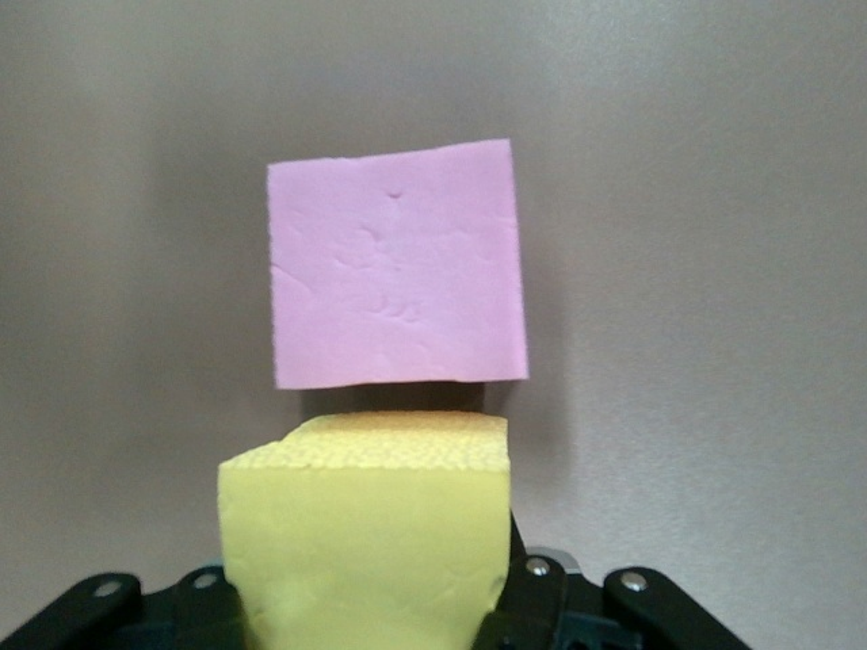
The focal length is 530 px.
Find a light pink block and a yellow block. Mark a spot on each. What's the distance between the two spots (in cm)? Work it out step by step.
Light pink block: pixel (397, 264), depth: about 13.2 cm
Yellow block: pixel (366, 535), depth: about 9.7 cm
Gap in the image plane: about 5.4 cm
Depth gap = 13.2 - 9.7 = 3.5 cm
Straight-line distance = sqrt(gap in the image plane^2 + depth gap^2) = sqrt(5.4^2 + 3.5^2) = 6.4 cm
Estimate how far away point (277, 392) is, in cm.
19.3
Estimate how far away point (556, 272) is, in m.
0.183
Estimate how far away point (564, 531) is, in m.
0.177
